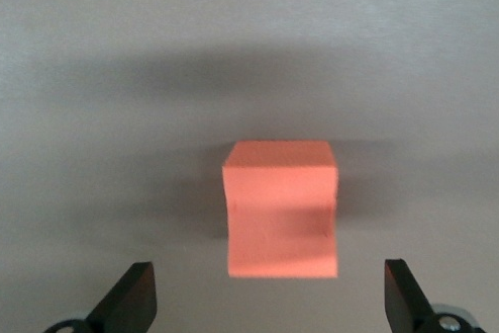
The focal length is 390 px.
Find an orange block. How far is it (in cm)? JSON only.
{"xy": [279, 207], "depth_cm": 20.4}
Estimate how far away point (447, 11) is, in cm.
24.2
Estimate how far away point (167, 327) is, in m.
0.289
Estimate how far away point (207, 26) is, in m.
0.248
